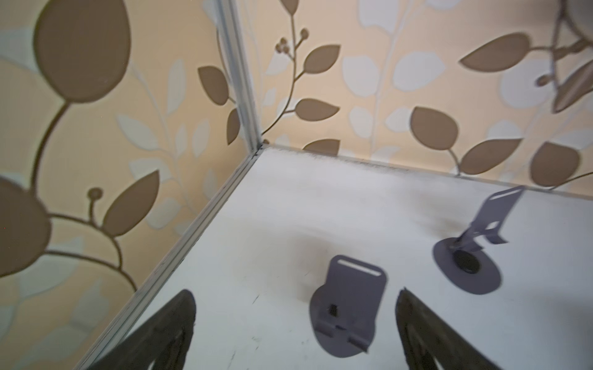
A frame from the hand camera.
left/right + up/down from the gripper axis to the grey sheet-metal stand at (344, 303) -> It's 5.3 cm to the right and 11.4 cm down in the gripper's frame.
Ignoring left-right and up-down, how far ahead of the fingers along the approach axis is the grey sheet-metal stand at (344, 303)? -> 7.9 cm in the pointing direction.
